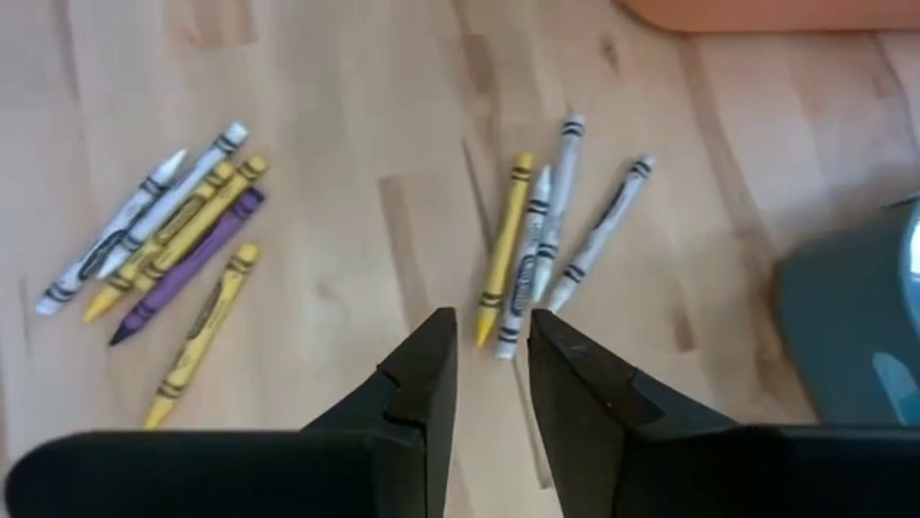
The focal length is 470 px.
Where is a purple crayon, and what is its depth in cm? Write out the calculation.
Pixel: (170, 285)
Edges: (113, 344), (259, 193)
Size in the image = sqrt((259 - 113)**2 + (344 - 193)**2) = 210 px
Real size ~ 9.1 cm
Distance from the camera = focal length * real size / size in the image = 470 * 9.1 / 210 = 20.4 cm
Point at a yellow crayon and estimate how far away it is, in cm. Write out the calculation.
Pixel: (490, 302)
Edges: (480, 344), (527, 153)
Size in the image = sqrt((527 - 480)**2 + (344 - 153)**2) = 197 px
Real size ~ 9.2 cm
Distance from the camera = focal length * real size / size in the image = 470 * 9.2 / 197 = 21.9 cm
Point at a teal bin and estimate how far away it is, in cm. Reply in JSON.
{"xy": [848, 279], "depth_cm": 17.0}
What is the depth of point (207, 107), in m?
0.222
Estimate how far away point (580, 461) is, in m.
0.076
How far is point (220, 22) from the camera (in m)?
0.228
